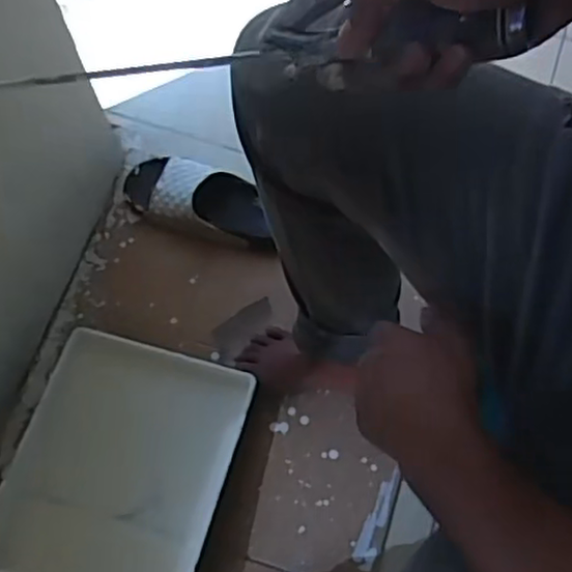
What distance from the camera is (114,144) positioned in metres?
1.16

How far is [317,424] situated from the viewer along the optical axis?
0.98m

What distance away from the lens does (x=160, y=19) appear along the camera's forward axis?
1.44 metres

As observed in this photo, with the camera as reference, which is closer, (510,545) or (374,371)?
(510,545)

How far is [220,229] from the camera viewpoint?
108.4 centimetres

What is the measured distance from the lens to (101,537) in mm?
892

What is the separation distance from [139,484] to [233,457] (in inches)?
5.38

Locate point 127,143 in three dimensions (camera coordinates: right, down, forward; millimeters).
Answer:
(-256, -225, 1165)

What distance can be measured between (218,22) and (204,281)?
26.42 inches

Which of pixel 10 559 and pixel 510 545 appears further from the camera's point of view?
pixel 10 559

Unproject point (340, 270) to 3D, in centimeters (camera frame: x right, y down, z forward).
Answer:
(6.0, -1.2, 75.3)

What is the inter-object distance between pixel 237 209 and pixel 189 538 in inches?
19.45

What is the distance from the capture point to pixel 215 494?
0.92 metres

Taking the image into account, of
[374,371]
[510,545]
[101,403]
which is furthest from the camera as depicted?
[101,403]

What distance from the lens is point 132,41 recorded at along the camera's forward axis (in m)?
1.43

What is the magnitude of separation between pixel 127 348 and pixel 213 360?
12.7 cm

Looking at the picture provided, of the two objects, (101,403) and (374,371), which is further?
(101,403)

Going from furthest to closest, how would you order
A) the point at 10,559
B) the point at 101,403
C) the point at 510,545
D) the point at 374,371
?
the point at 101,403 > the point at 10,559 > the point at 374,371 > the point at 510,545

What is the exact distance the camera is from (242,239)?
3.577 ft

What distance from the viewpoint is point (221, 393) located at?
956 millimetres

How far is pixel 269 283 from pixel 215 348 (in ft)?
0.43

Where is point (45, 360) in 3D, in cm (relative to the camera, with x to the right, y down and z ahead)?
(-35.8, 11.6, 103.0)

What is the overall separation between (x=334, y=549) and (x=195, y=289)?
439 millimetres
